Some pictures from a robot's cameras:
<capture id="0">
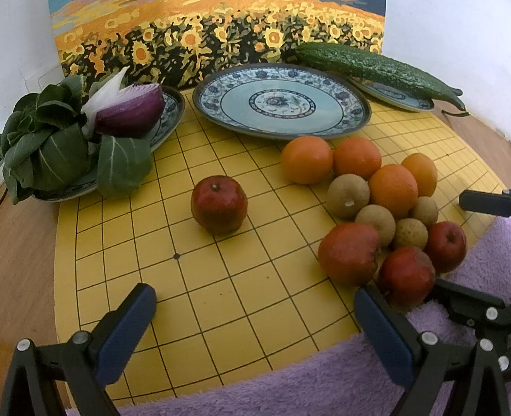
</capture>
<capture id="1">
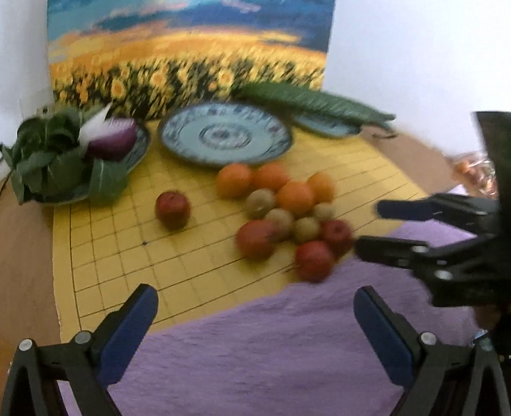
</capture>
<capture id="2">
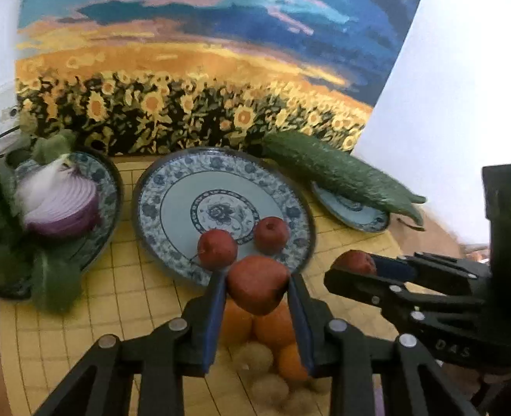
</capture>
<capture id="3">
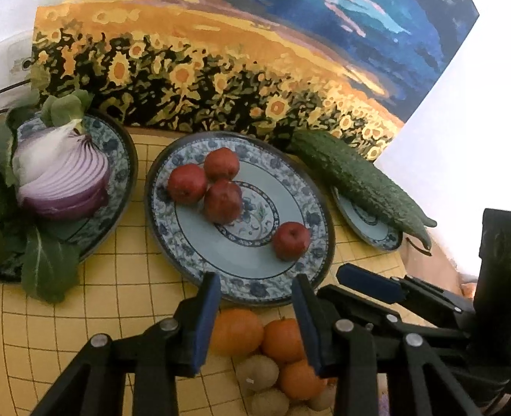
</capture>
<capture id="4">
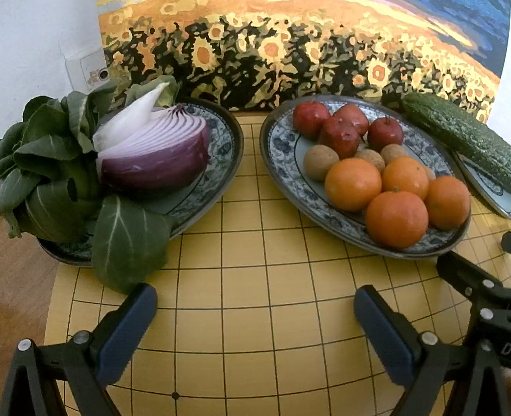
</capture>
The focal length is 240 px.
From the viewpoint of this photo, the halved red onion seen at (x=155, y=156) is 10.0 centimeters away.
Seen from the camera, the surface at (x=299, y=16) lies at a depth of 15.7 centimeters.
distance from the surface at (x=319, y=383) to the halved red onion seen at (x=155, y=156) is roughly 13.0 centimeters
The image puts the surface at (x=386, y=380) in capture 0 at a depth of 7.6 centimeters.
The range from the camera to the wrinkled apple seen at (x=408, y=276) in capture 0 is 9.2 centimeters.
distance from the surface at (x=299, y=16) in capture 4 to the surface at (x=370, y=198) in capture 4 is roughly 17.1 centimeters
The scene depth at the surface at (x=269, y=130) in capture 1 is 32.6 centimeters.
